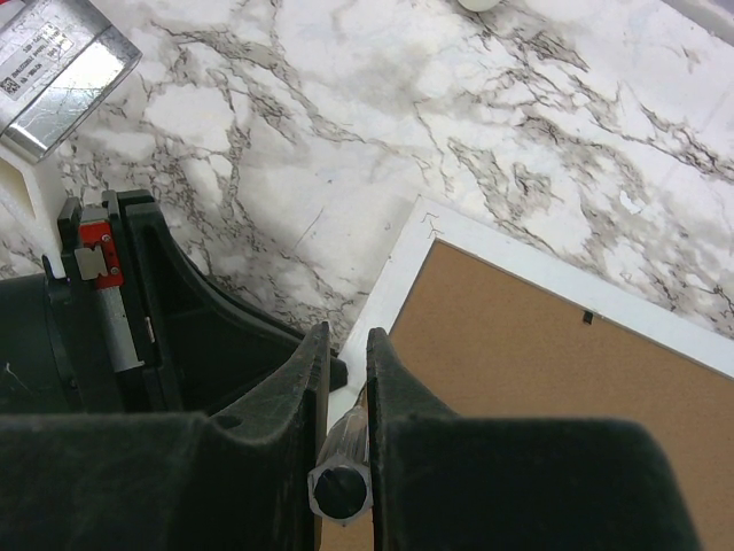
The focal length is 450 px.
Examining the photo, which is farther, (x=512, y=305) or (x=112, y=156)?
(x=112, y=156)

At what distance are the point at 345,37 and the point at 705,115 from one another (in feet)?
0.750

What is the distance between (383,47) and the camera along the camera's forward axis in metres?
0.281

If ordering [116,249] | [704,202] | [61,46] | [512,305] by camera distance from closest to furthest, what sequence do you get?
[61,46]
[116,249]
[512,305]
[704,202]

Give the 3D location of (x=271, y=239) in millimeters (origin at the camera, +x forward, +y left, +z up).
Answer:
(260, 58, 23)

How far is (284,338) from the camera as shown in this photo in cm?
18.8

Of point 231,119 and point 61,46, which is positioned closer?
point 61,46

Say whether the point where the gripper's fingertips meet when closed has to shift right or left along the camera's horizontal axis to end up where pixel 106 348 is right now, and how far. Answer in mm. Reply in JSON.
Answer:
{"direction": "left", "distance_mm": 75}

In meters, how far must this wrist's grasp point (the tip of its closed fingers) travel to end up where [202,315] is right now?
0.057

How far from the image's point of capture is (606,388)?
8.93 inches

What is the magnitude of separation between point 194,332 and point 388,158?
0.519ft

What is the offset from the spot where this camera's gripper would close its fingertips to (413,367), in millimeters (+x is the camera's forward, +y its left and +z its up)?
(82, -28, -26)

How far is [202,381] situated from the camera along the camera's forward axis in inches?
6.74

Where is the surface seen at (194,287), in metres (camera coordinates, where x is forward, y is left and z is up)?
(0.153, 0.060, -0.003)

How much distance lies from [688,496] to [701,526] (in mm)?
14

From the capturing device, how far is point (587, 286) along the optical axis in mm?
255

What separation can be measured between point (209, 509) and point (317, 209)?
0.230 meters

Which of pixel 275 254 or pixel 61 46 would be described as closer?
pixel 61 46

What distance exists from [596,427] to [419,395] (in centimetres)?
5.7

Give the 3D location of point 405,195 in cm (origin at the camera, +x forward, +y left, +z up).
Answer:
(26.5, -2.0, 4.9)

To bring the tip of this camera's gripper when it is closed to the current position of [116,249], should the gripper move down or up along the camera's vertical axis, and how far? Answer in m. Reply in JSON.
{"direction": "up", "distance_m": 0.028}

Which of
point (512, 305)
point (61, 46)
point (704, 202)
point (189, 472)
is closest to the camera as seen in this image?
point (189, 472)

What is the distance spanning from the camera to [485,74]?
0.278 metres

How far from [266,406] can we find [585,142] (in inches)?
10.31

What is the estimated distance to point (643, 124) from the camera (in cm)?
27.2

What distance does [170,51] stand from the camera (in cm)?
28.1

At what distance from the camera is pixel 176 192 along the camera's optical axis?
265mm
